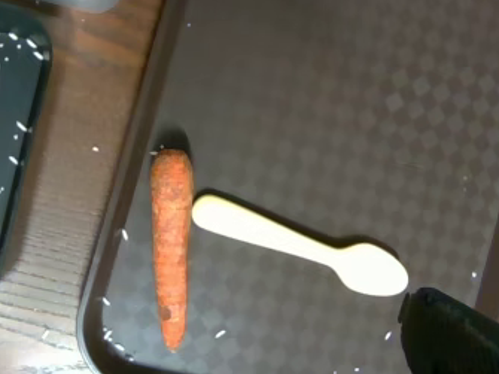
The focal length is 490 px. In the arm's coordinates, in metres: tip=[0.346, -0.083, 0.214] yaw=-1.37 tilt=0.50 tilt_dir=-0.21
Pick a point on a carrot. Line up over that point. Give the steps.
Carrot: pixel (173, 187)
Spot straight below the gripper: (113, 195)
Offset right in the image ≈ 0.033 m
Offset up in the image ≈ 0.009 m
Image right, in the arm's axes = (cos(yaw), sin(yaw)) = (cos(-1.37), sin(-1.37)) = (0.199, -0.980)
Image up, in the arm's axes = (-sin(yaw), cos(yaw)) = (0.980, 0.199)
Move = offset right × image right + offset up × image up = 0.033 × (0.199, -0.980) + 0.009 × (0.980, 0.199) = (0.015, -0.031) m
New position = tip + move = (0.346, -0.083) + (0.015, -0.031) = (0.361, -0.114) m
Length of the move = √(0.015² + (-0.031)²) = 0.034 m
Lined up to begin with (within 0.02 m)? 0.034 ≥ 0.02, so no
